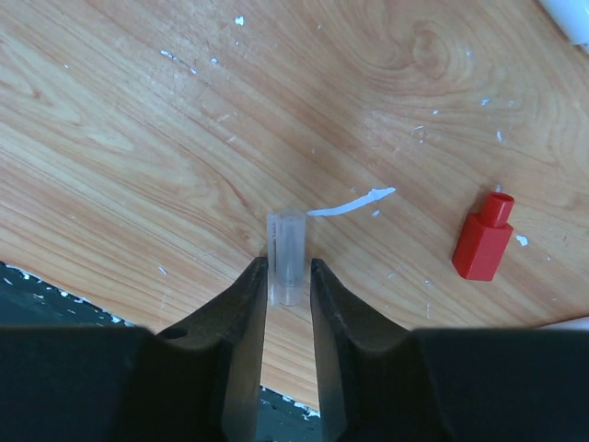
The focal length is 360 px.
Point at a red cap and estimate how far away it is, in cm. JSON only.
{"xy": [482, 241], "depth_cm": 13.1}
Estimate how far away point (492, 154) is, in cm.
12.7
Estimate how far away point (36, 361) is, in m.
0.032
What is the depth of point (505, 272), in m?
0.150
